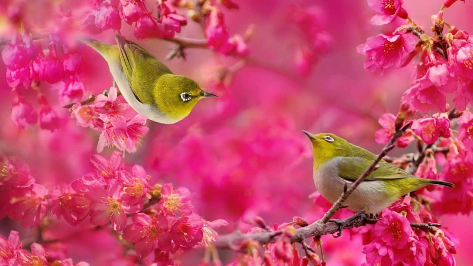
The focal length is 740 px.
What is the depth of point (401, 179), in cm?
49.9
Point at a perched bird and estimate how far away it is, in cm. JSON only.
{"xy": [351, 166], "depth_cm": 50.7}
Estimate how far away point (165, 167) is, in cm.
66.3
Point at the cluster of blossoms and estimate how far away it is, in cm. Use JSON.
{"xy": [111, 122], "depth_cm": 46.0}
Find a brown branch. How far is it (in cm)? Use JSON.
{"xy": [320, 223], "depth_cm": 44.6}
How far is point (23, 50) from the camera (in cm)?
45.7
